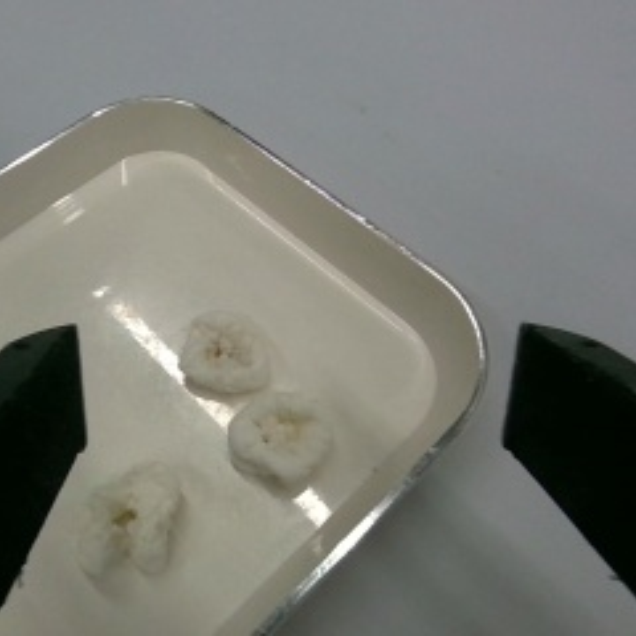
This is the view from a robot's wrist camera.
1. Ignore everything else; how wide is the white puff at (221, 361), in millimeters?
Side to side, the width of the white puff at (221, 361) is about 23 mm.
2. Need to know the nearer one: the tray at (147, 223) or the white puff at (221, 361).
Of the tray at (147, 223) and the white puff at (221, 361), the shallower in depth is the white puff.
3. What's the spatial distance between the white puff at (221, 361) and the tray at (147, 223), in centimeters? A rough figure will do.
A string stretched from the white puff at (221, 361) to the tray at (147, 223) would measure 6 cm.
